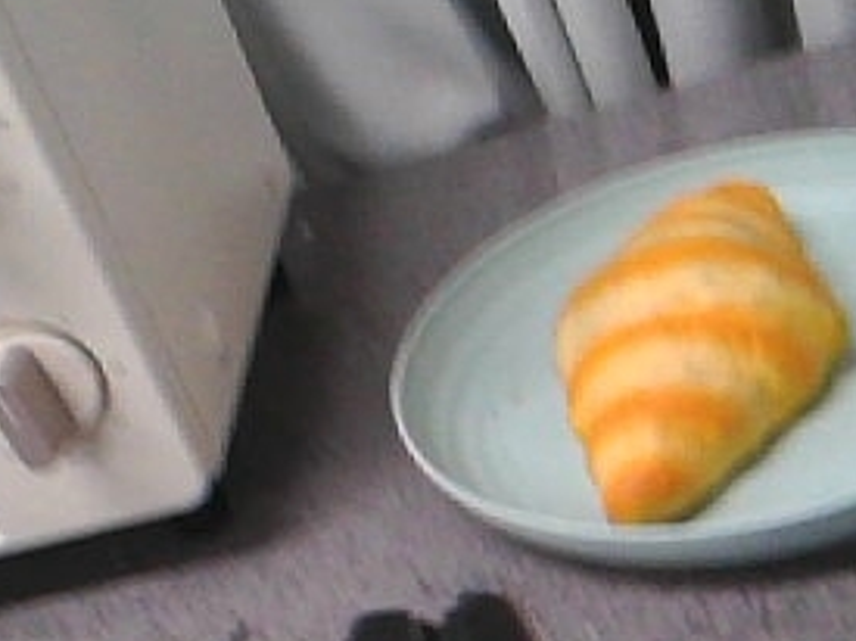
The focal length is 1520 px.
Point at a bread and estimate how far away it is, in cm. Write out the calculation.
Pixel: (705, 334)
Edge pixels: (605, 264), (770, 438)
Apparent size = sqrt((770 - 605)**2 + (438 - 264)**2) = 240 px
Real size ~ 6.9 cm
Distance = focal length * real size / apparent size = 1520 * 6.9 / 240 = 43.7 cm
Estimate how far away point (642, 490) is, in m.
0.386
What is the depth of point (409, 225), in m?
0.611
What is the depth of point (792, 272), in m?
0.417
